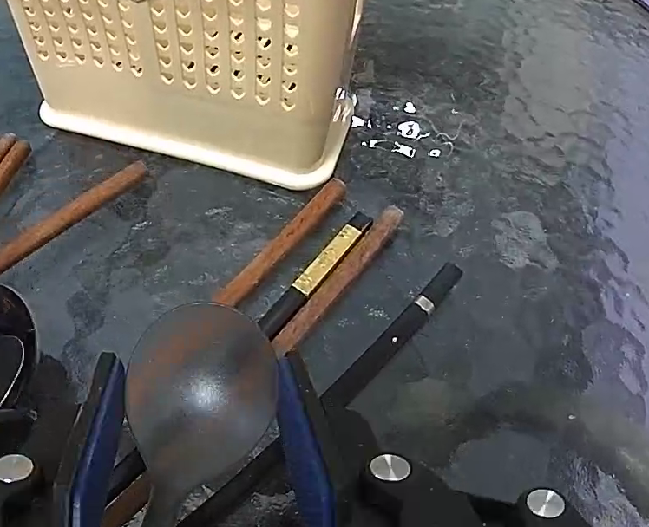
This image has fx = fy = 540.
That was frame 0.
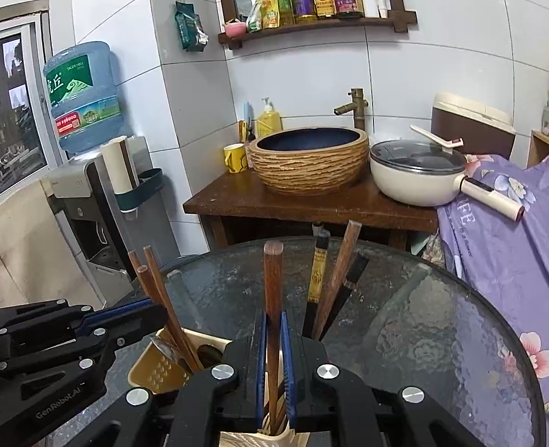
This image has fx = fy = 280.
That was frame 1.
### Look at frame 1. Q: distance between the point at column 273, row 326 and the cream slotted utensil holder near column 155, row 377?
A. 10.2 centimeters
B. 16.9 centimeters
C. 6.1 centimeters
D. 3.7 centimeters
B. 16.9 centimeters

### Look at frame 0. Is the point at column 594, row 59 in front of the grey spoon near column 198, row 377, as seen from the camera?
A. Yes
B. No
B. No

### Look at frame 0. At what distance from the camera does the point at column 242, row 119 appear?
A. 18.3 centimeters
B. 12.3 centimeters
A. 18.3 centimeters

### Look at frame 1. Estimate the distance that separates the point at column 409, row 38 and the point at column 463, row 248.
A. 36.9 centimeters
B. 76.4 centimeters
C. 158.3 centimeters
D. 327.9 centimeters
B. 76.4 centimeters

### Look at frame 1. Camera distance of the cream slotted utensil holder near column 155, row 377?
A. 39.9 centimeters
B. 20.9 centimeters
B. 20.9 centimeters

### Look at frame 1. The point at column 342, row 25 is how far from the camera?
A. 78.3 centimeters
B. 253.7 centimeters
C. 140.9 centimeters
A. 78.3 centimeters

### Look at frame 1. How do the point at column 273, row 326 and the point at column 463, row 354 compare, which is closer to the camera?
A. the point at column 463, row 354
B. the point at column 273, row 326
B. the point at column 273, row 326

